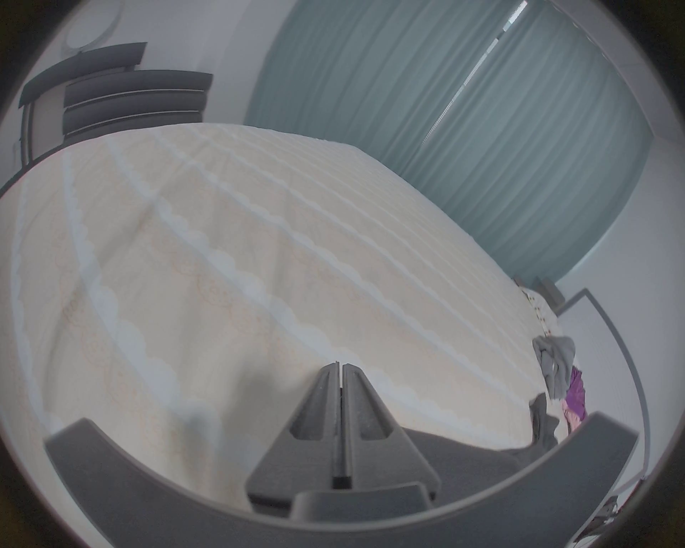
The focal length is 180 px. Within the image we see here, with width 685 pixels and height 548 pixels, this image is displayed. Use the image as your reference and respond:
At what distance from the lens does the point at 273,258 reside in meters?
0.145

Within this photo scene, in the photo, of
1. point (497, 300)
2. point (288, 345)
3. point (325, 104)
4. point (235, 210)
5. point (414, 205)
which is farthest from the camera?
point (325, 104)

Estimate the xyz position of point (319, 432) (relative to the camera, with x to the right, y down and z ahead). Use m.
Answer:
(-0.007, 0.051, 0.048)

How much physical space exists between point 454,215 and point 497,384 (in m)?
1.409

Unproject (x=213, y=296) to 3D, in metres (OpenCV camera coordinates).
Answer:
(-0.080, 0.014, 0.101)

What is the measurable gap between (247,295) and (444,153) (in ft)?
4.979

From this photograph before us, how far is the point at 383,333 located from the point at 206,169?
27.0 centimetres

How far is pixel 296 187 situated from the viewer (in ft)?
0.809

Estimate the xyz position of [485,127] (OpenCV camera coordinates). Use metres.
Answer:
(0.984, -1.005, 0.844)

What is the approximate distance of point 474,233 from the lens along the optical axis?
1272mm

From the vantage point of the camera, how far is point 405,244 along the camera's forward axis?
0.299 m

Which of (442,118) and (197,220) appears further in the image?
(442,118)

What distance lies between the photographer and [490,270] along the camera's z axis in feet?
2.043

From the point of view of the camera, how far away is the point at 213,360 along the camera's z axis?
0.263 feet

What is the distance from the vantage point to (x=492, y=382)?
0.183 metres

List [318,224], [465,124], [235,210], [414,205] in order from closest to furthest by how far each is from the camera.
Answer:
1. [235,210]
2. [318,224]
3. [414,205]
4. [465,124]

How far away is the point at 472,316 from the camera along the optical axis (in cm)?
26.4

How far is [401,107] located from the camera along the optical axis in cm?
101.2

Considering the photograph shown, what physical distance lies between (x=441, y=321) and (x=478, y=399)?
0.105 meters

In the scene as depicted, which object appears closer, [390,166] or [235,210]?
[235,210]

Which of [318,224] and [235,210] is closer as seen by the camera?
[235,210]

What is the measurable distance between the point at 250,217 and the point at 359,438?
0.182 metres

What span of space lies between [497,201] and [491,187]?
0.120m
